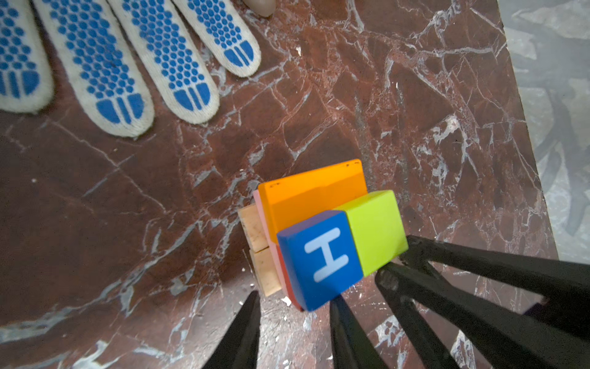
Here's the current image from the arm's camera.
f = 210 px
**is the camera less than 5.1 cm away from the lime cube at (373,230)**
No.

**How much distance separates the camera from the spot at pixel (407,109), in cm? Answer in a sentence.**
I'd say 20.0 cm.

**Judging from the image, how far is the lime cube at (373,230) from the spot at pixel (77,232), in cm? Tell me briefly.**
Somewhere around 14.3 cm.

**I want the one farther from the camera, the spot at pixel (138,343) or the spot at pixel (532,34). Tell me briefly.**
The spot at pixel (532,34), by depth.

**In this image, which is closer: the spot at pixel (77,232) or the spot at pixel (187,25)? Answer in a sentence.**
It's the spot at pixel (77,232).

